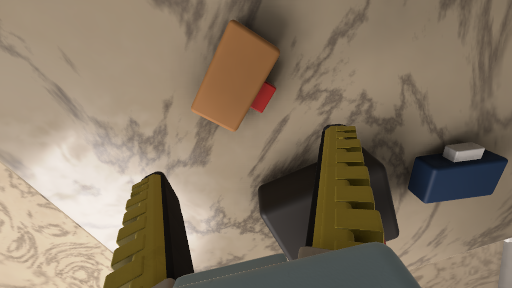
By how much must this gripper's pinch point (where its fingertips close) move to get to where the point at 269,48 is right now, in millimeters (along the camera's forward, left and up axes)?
(15, -17, 89)

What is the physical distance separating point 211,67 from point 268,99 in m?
0.054

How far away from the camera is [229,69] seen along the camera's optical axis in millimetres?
159

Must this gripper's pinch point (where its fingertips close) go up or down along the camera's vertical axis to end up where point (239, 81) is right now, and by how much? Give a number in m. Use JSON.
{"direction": "up", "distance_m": 0.066}

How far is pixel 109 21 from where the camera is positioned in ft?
0.541

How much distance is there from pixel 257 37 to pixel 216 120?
0.243ft

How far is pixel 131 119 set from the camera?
20.1cm

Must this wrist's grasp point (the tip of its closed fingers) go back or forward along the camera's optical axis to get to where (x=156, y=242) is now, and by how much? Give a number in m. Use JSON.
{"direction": "back", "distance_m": 0.061}

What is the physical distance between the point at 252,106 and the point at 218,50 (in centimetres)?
5.3

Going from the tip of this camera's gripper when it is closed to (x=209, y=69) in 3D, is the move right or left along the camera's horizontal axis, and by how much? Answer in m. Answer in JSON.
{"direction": "left", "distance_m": 0.030}

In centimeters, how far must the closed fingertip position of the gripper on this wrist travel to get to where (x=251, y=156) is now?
8.7

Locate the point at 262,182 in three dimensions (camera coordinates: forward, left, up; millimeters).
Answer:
(243, -8, -46)

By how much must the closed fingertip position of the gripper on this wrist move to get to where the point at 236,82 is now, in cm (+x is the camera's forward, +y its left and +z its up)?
(2.5, 0.9, 6.5)

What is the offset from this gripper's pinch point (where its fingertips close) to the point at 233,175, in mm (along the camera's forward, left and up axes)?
(97, 20, -22)

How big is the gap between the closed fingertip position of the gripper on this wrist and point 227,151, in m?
0.087

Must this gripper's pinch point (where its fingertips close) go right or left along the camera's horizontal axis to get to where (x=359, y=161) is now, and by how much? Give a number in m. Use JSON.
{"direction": "right", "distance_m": 0.052}

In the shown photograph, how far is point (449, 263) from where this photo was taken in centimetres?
165.0

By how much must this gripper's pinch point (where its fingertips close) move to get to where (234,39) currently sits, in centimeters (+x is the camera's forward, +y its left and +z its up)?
(1.1, 0.9, 9.4)

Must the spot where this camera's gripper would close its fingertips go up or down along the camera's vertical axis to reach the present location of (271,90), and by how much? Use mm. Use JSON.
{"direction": "up", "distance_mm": 62}

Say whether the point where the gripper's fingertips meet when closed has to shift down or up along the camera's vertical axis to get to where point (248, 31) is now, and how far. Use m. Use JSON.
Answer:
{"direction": "up", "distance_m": 0.099}
